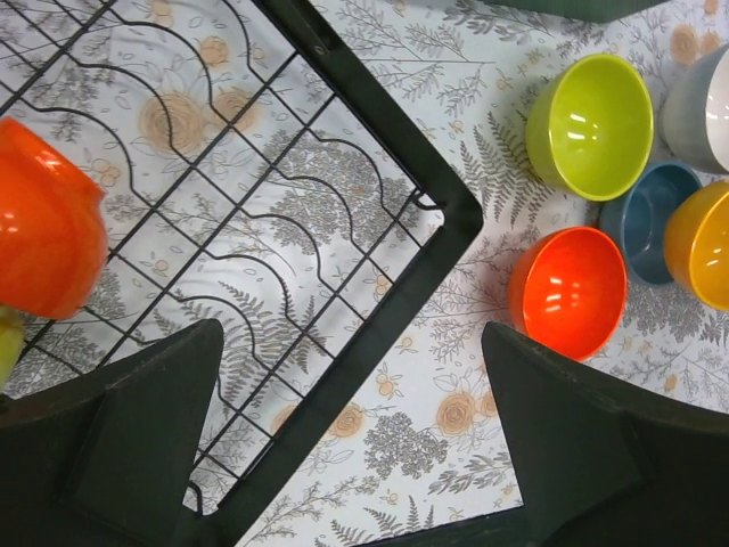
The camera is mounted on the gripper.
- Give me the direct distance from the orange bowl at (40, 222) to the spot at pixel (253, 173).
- Roughly 5.8 inches.
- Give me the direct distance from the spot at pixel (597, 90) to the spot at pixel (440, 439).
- Roughly 12.9 inches.
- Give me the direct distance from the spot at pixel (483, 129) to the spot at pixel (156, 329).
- Roughly 11.8 inches.
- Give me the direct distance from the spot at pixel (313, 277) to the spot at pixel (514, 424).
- Roughly 9.2 inches.
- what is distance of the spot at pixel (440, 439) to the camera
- Roughly 15.7 inches.
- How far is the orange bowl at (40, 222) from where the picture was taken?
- Roughly 7.4 inches.
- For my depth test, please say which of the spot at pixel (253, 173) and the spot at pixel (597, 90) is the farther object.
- The spot at pixel (597, 90).
